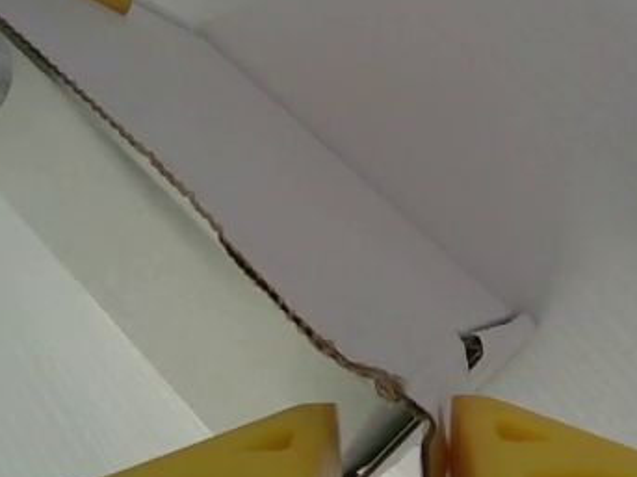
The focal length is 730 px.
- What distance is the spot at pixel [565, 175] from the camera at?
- 20.2cm.
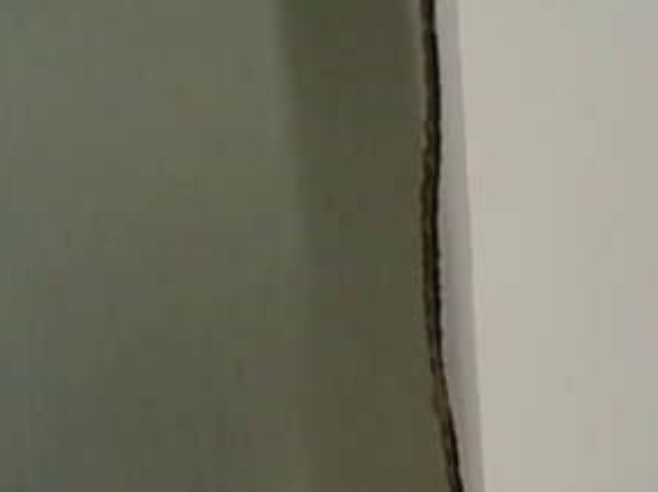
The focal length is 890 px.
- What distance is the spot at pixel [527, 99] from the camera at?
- 29.7cm.
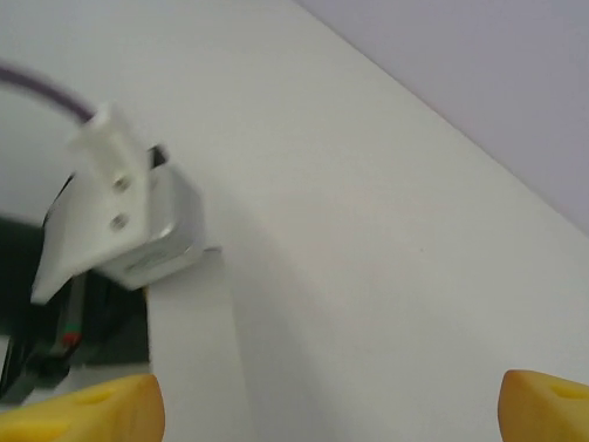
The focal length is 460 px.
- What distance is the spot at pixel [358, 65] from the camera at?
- 63.8cm.
